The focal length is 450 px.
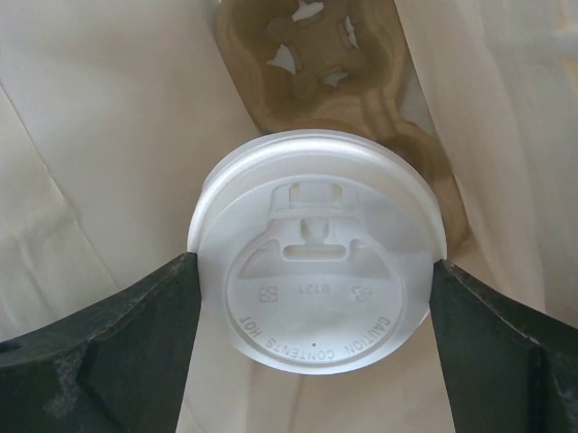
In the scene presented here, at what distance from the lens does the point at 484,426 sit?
0.095 meters

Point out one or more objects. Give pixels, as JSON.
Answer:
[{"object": "brown pulp cup carrier", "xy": [306, 31]}]

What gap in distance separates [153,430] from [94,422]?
3.0cm

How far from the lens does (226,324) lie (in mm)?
149

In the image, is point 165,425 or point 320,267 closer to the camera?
point 165,425

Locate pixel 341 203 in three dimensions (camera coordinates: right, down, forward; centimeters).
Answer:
(1.6, -0.4, 13.0)

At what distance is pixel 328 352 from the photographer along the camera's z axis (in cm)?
15.1

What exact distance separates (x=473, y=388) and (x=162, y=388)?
74 millimetres

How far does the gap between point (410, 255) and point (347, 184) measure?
31 millimetres

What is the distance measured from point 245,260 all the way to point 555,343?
0.292ft

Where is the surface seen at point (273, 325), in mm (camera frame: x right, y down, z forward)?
(-5, 36, 149)

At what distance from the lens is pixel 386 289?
14.0 centimetres

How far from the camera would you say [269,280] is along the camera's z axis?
14.2cm

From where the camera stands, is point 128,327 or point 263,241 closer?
point 128,327

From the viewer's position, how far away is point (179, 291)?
4.86 inches

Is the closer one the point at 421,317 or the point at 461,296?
the point at 461,296

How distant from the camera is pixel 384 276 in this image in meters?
0.138

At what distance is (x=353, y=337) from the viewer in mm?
148
